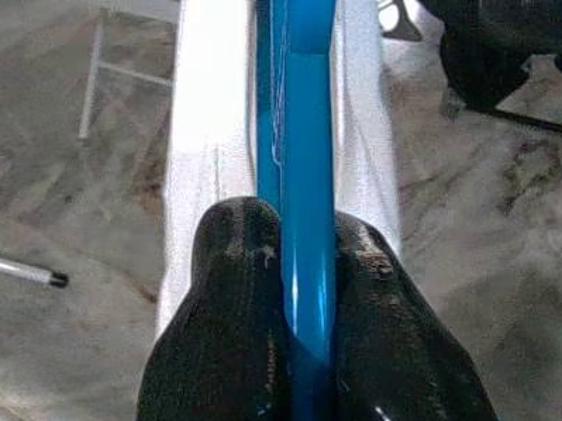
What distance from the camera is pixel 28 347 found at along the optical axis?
36.04 inches

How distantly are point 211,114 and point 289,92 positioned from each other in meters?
0.050

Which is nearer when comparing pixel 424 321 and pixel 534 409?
pixel 424 321

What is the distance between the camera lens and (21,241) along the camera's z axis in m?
1.076

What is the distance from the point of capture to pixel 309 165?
0.245 feet

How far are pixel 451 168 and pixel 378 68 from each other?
1211mm

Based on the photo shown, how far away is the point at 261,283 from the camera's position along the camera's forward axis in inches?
2.72

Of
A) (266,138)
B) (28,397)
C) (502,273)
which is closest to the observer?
(266,138)

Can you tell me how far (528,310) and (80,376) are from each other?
0.759 m

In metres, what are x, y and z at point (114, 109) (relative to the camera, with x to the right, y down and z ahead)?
(-0.404, -0.247, 1.372)

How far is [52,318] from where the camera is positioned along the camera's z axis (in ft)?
3.127

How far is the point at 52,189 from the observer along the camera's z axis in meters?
1.176

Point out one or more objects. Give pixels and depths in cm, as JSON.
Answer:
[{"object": "blue bar", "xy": [304, 75], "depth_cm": 8.1}]

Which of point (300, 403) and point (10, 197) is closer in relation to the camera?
point (300, 403)

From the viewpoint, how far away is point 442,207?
120.0cm

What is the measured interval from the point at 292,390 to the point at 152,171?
1.186 metres

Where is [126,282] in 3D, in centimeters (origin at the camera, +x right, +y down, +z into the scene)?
(-27.4, 12.6, 100.4)

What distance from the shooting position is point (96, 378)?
0.878m
